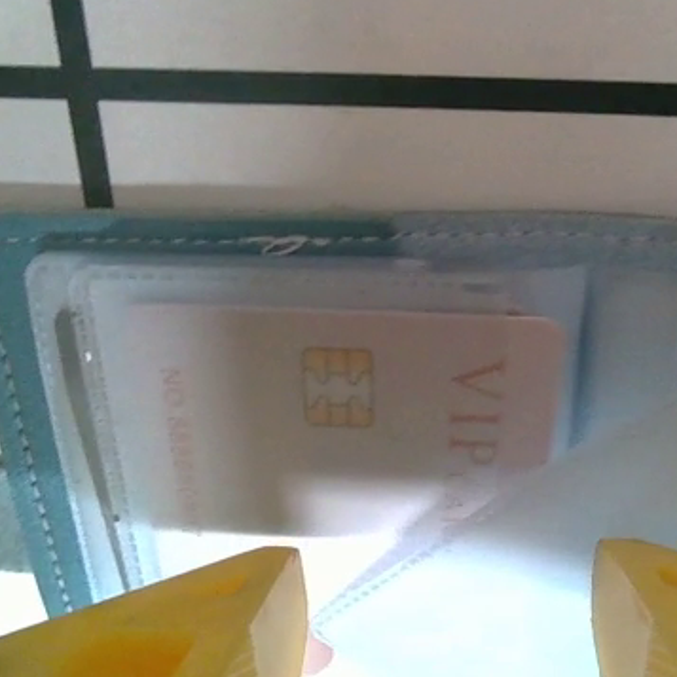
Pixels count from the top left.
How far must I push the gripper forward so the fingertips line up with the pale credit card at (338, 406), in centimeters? 1.3
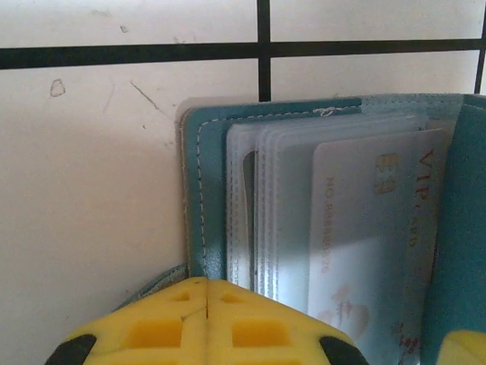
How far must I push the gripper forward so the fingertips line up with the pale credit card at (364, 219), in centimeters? 1.6
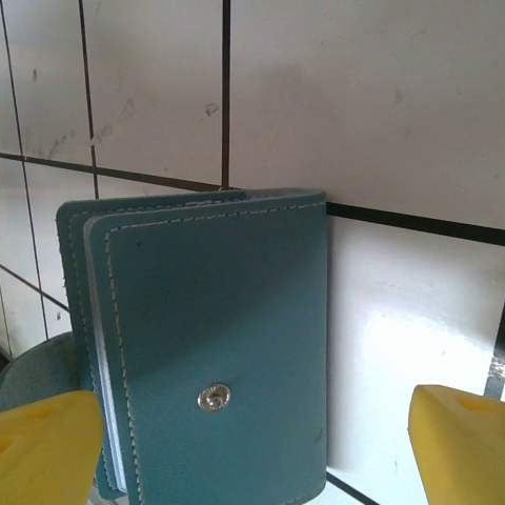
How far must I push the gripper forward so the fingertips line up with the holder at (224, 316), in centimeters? 2.8
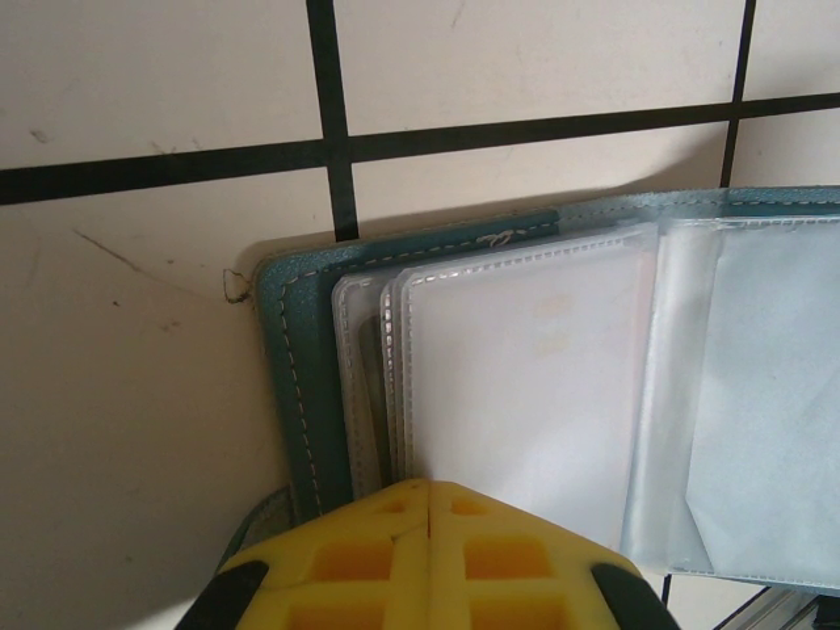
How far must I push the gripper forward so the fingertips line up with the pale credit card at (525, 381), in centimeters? 1.2
